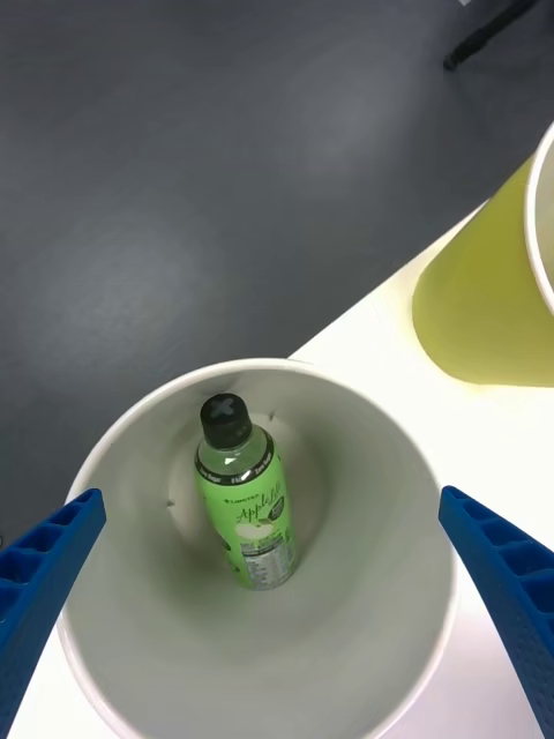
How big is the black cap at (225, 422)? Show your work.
Actual span: about 3.5 cm
Endpoints: (217, 395), (233, 447)
Span in pixels = sqrt((233 - 217)^2 + (447 - 395)^2) = 54 px
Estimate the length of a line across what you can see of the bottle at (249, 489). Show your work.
Actual span: about 5.8 cm
Endpoints: (205, 505), (282, 478)
Span in pixels = sqrt((282 - 205)^2 + (505 - 478)^2) = 82 px
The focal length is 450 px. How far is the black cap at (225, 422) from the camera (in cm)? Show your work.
Distance = focal length * actual span / span in pixels = 450 * 3.5 / 54 = 29.2 cm
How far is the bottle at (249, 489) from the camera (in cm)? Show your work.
Distance = focal length * actual span / span in pixels = 450 * 5.8 / 82 = 31.8 cm
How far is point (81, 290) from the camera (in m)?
1.19
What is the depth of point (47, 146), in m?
1.22
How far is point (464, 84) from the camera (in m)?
1.33
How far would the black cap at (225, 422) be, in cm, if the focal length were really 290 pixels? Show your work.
Distance = focal length * actual span / span in pixels = 290 * 3.5 / 54 = 18.8 cm
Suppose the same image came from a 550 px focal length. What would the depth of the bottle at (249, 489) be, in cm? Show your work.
Distance = focal length * actual span / span in pixels = 550 * 5.8 / 82 = 38.9 cm
